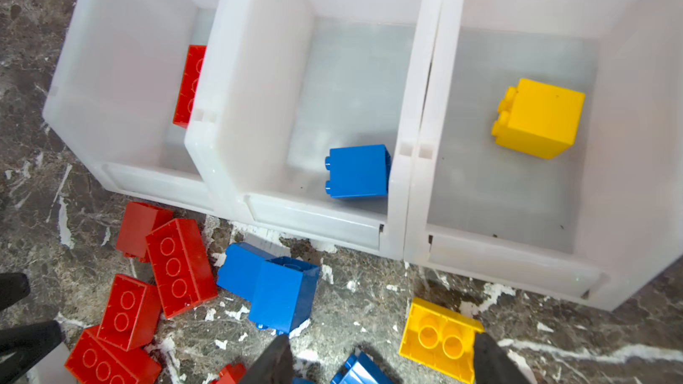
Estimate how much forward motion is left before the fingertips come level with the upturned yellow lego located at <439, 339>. 2.3 inches
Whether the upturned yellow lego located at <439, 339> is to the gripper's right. Yes
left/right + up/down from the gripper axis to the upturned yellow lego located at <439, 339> 1.5 inches right, 2.9 inches down
